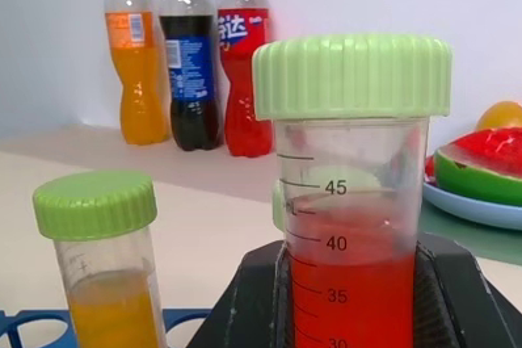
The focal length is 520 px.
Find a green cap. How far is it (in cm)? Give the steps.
Position in the image: (93, 204)
Endpoints: (35, 215), (154, 195)
Apparent size = sqrt((154 - 35)^2 + (215 - 195)^2) = 121 px
True size: about 3.4 cm
Depth = focal length * true size / apparent size = 520 * 3.4 / 121 = 14.6 cm
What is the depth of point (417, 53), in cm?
7.7
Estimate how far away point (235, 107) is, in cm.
67.8
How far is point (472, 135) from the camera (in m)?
0.501
